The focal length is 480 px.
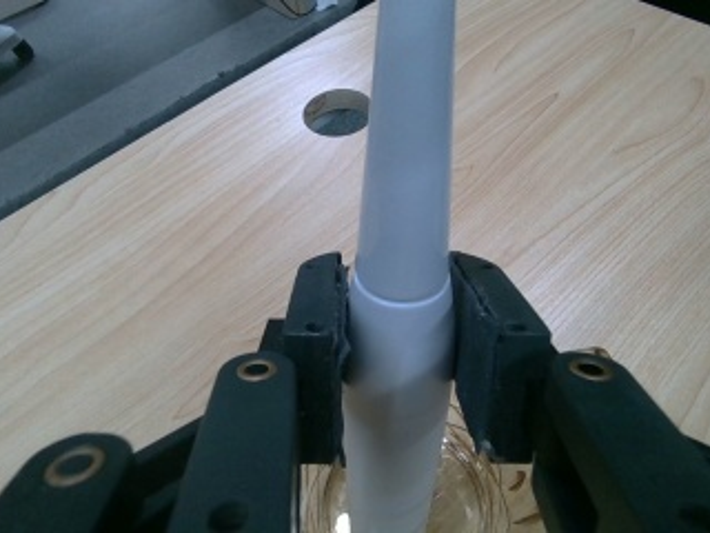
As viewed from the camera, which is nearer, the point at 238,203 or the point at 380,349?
the point at 380,349

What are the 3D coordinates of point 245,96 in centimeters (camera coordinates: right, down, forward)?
(-8.1, -12.5, 35.2)

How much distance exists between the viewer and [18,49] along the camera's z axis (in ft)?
4.830

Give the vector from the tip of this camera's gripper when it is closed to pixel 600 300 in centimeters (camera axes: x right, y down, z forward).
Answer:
(11.4, 0.9, 12.6)

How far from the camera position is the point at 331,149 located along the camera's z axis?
0.314 m

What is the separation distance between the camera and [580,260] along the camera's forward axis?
0.831ft

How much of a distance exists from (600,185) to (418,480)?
0.229 m

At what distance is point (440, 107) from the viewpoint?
0.079 m

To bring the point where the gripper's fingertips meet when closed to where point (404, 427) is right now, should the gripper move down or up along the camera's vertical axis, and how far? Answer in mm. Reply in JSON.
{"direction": "down", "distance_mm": 26}

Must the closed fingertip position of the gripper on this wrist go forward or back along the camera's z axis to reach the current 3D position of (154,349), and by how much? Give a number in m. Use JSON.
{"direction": "forward", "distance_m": 0.130}

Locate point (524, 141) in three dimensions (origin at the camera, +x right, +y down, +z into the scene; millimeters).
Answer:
(107, -79, 304)

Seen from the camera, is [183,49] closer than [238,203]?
No

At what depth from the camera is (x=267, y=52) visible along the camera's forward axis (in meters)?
1.415

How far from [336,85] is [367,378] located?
0.978 feet

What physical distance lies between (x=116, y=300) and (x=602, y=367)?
254 millimetres

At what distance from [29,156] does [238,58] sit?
2.052ft

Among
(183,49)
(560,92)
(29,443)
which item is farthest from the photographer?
(183,49)

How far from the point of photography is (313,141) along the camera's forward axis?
31.9 cm

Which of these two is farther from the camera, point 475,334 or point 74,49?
point 74,49

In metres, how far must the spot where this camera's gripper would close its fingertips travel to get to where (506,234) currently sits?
0.172

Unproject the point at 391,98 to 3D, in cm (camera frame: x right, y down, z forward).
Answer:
(0.6, -2.7, 7.9)

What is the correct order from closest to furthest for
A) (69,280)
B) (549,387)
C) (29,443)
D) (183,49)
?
(549,387)
(29,443)
(69,280)
(183,49)

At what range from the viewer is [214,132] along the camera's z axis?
33.2cm

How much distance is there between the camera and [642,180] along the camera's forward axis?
0.279m

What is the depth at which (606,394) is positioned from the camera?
66mm

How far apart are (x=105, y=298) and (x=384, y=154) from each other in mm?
234
